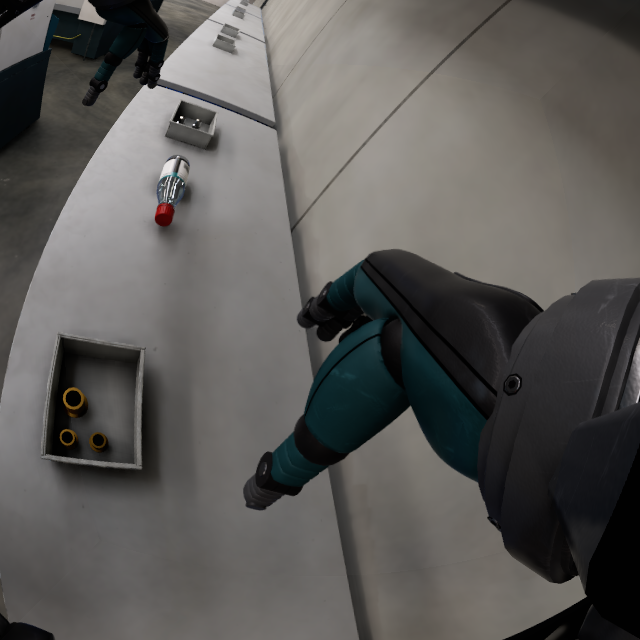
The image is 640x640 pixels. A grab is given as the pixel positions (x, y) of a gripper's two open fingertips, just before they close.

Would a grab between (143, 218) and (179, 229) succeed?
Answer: Yes

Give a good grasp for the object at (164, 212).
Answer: [[148, 215], [176, 223]]

